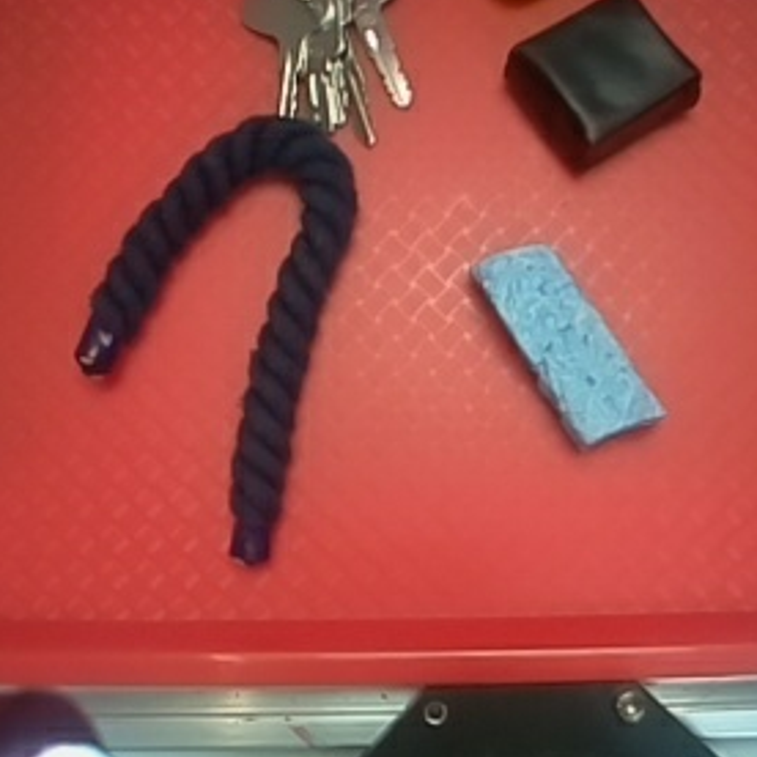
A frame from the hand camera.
In the camera image, which way does the gripper travel when it goes straight from the silver keys at x=330, y=34 over to the blue sponge: right or left?
right
Compared with the silver keys at x=330, y=34, does the blue sponge have more room between it and the photo's bottom edge?
no
A person stands across from the camera looking straight at it. To that person, is the silver keys at x=330, y=34 on the right or left side of the blue sponge?
right
